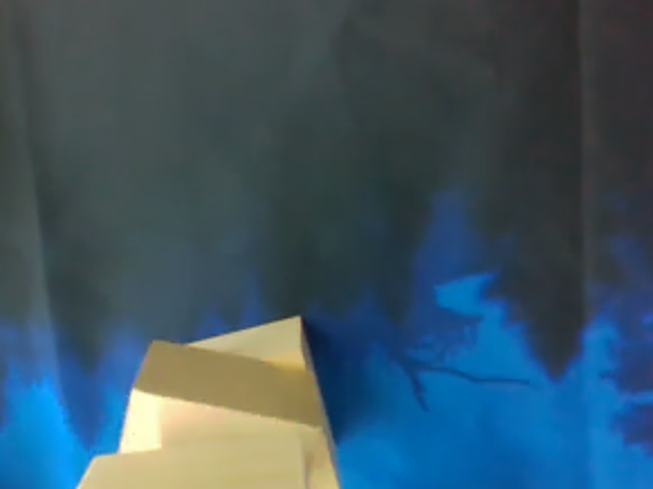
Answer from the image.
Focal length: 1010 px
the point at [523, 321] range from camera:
419 mm
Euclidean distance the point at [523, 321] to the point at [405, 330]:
47 mm
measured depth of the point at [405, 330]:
418 mm
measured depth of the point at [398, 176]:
409 mm
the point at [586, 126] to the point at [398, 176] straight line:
74 mm
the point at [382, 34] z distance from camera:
400 mm
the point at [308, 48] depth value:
400 mm
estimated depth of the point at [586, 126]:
409 mm
